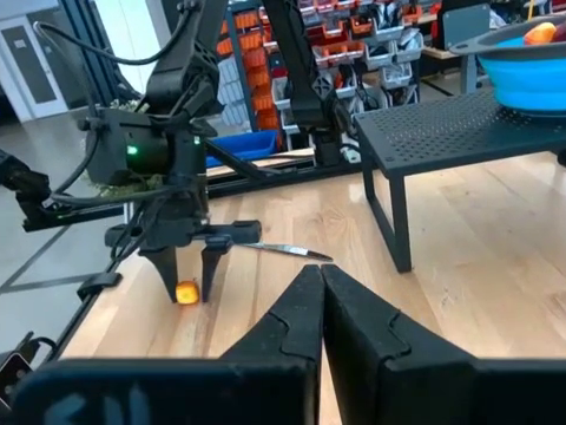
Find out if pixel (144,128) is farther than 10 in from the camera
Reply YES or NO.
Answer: YES
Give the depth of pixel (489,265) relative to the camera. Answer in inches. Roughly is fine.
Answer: Estimated at 17 in.
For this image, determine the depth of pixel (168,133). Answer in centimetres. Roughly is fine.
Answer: I'd say 41 cm.
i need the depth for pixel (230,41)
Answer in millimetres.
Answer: Looks like 2492 mm.
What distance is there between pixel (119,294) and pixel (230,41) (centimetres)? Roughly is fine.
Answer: About 233 cm.
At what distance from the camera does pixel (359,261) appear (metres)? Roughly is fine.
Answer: 0.48 m.
